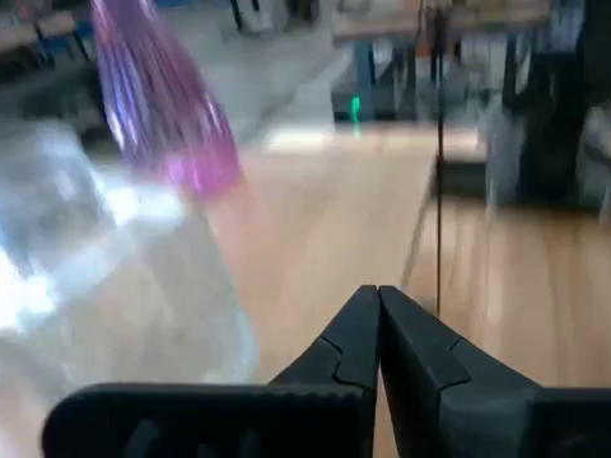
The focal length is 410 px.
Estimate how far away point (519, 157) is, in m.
0.445
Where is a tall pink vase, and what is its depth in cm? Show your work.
Pixel: (167, 120)
Endpoints: (107, 120), (199, 74)
Apparent size = sqrt((199 - 107)^2 + (120 - 74)^2) = 103 px
Physical size ≈ 5.7 cm
Depth = focal length * physical size / apparent size = 410 * 5.7 / 103 = 22.7 cm
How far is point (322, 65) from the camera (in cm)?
414.9
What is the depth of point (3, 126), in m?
2.767
